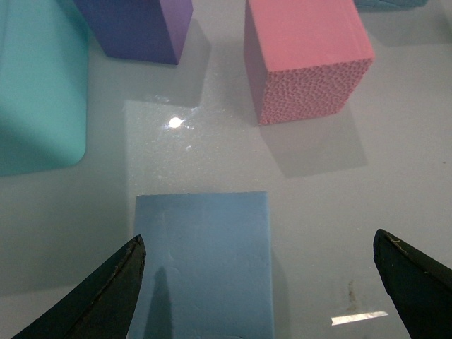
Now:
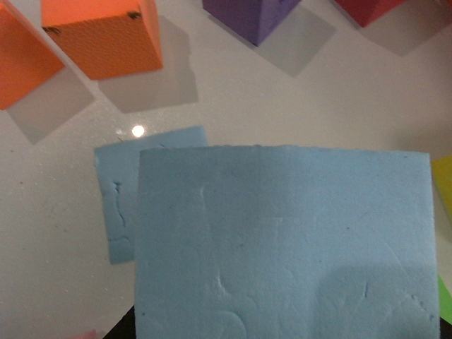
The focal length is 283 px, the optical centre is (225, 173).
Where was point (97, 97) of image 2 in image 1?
out of view
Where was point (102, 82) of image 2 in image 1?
out of view
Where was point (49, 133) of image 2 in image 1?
out of view
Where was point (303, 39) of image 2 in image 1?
out of view
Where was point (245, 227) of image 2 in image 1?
moved
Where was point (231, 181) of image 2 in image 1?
moved
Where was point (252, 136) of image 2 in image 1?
out of view
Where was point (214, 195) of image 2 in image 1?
moved
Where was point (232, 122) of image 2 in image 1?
out of view
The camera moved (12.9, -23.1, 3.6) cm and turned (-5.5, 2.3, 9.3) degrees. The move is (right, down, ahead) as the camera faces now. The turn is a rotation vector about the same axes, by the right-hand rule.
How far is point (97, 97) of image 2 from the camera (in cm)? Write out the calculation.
Same point in image 1: out of view, so can't triangulate
Depth by eye ≈ 22.1 cm
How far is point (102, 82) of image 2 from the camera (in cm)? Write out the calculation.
Same point in image 1: out of view, so can't triangulate
Depth by eye ≈ 22.4 cm
